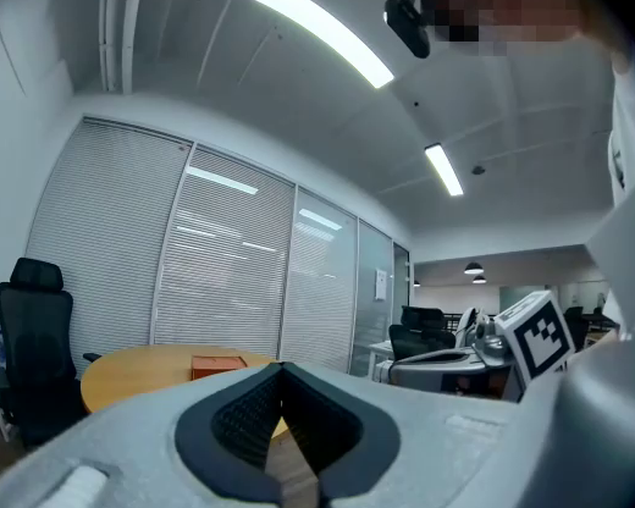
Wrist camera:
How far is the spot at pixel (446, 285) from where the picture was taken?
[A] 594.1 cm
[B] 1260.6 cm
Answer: [A] 594.1 cm
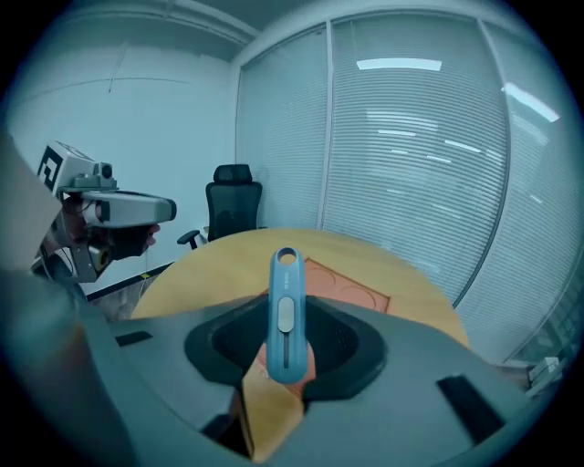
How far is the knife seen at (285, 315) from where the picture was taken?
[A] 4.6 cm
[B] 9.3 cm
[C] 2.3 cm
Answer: [B] 9.3 cm
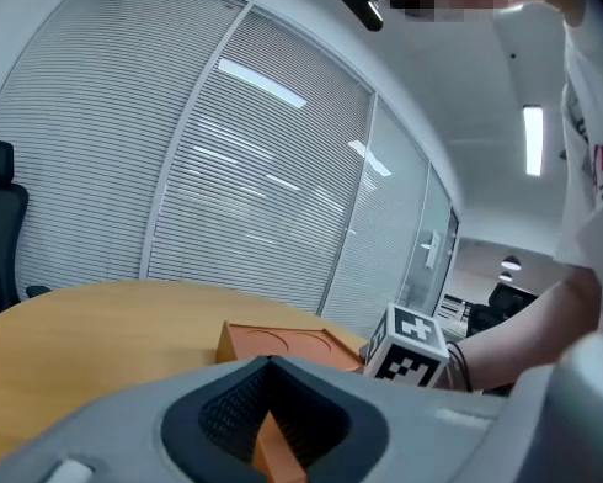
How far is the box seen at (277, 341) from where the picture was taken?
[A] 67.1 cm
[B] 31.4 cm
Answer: [B] 31.4 cm
